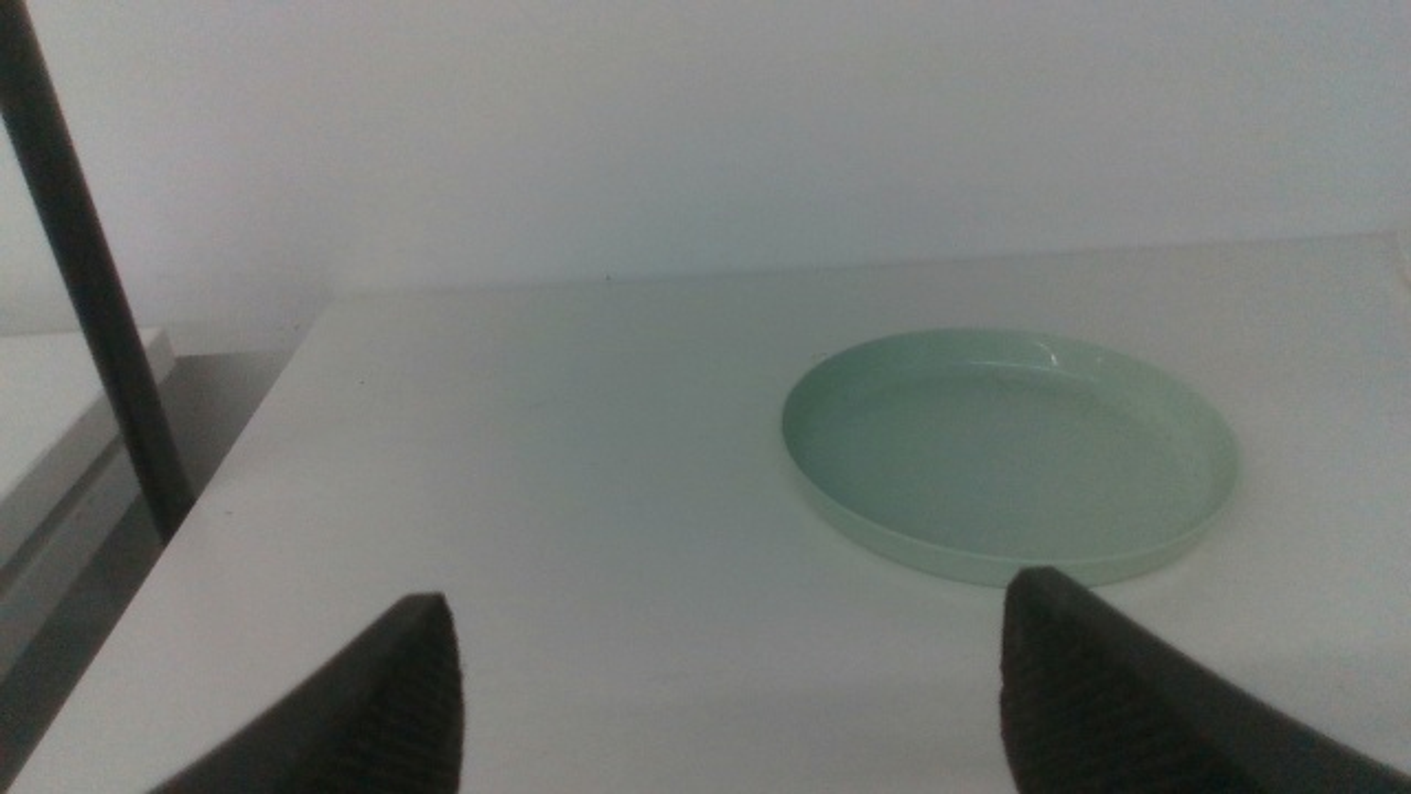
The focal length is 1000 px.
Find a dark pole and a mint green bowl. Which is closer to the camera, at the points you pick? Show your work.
Dark pole: pixel (36, 129), depth ≈ 34.4 cm
Mint green bowl: pixel (1002, 451), depth ≈ 43.6 cm
Comparison: 34.4 < 43.6
Answer: dark pole
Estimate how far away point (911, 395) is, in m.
0.482
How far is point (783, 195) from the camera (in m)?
0.608
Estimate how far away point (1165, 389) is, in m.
0.452
